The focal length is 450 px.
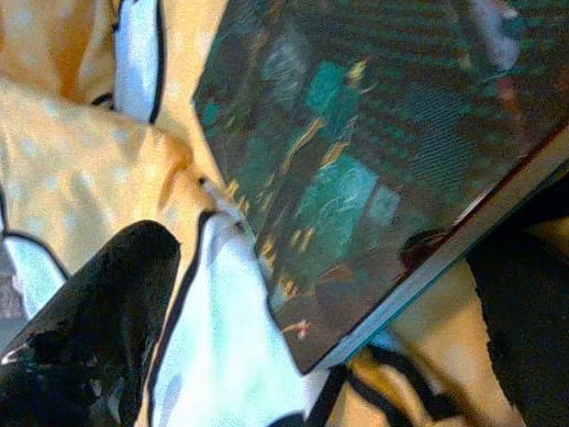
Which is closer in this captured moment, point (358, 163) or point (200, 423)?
point (358, 163)

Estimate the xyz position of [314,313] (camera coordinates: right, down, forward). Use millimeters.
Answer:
(9, 29, 129)

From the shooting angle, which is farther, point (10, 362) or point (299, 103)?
point (299, 103)

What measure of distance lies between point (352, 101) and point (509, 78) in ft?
0.143

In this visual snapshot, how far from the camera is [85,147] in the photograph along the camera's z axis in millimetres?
258

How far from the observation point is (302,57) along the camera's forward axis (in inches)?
5.14

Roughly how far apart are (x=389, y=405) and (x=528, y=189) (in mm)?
72

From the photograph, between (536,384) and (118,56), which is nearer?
(536,384)

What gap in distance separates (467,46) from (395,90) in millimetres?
19

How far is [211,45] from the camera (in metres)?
0.188

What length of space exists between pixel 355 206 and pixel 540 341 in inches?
1.98

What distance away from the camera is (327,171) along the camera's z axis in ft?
0.398

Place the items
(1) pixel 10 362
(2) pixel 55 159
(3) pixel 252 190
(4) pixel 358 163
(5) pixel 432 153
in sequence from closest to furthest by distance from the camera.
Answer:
(1) pixel 10 362, (5) pixel 432 153, (4) pixel 358 163, (3) pixel 252 190, (2) pixel 55 159

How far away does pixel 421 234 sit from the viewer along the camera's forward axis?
0.091 metres

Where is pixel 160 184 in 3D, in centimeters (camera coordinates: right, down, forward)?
(-6.3, -1.5, 23.1)

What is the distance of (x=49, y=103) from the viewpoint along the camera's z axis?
273 millimetres

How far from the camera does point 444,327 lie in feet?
0.384

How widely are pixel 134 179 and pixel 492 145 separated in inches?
8.60

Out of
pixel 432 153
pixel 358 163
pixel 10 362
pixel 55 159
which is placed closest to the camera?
pixel 10 362

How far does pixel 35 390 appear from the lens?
0.182 ft

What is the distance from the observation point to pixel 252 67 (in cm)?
15.9

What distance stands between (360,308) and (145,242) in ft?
0.175

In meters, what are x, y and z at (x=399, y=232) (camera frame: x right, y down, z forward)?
(0.025, 0.004, 0.097)
